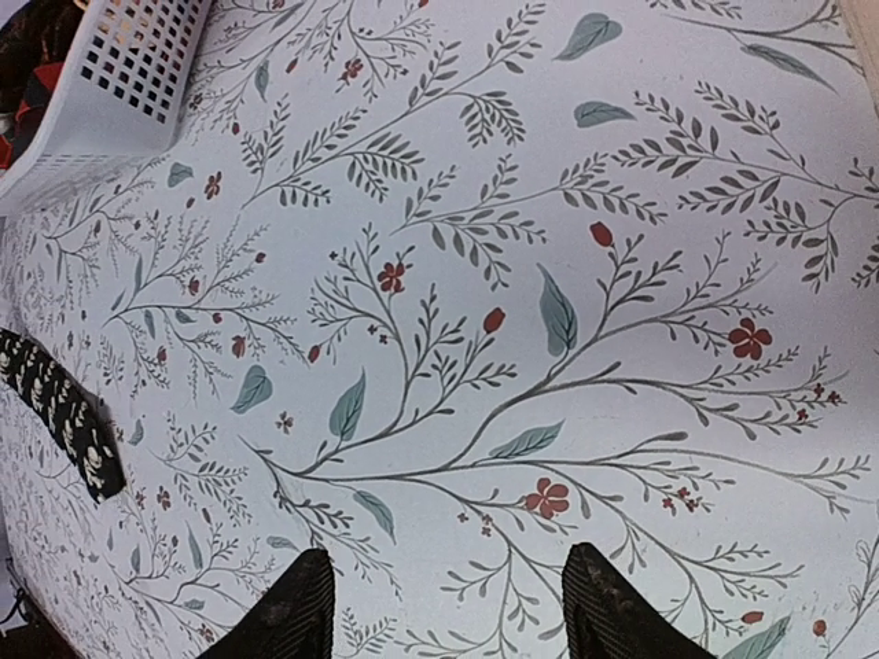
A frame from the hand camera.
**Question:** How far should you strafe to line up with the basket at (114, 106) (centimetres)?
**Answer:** 19.1 cm left.

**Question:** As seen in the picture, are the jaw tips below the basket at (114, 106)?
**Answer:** Yes.

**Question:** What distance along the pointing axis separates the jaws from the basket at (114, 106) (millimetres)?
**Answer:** About 180 mm.

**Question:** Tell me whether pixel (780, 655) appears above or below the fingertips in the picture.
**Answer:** Below.

